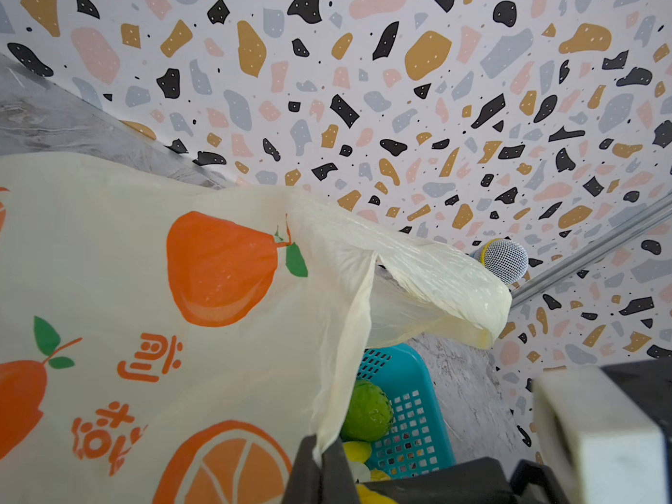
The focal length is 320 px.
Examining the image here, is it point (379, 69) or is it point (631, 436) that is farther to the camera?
point (379, 69)

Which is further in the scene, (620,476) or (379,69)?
(379,69)

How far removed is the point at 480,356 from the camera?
0.80 meters

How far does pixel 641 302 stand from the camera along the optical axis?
70.9 centimetres

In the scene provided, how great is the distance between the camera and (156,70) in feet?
1.52

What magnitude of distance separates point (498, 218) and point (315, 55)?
491 mm

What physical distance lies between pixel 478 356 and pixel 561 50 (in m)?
0.59

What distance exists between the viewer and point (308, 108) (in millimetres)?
524

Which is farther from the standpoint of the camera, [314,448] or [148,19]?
[148,19]

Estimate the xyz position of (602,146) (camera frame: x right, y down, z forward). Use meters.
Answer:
(0.488, -0.179, 0.625)

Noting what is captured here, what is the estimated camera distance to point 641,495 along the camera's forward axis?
0.09 m

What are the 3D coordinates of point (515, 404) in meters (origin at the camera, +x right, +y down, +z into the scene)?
(0.448, 0.358, 0.806)

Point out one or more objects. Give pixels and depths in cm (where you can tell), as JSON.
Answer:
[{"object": "teal basket", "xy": [415, 419], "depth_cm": 40.2}, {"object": "plastic bag", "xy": [78, 278]}]

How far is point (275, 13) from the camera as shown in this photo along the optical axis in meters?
0.44

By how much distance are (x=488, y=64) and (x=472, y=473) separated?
53.1 cm

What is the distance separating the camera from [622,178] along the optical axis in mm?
677

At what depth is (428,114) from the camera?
553 millimetres

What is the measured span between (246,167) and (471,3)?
1.305 ft
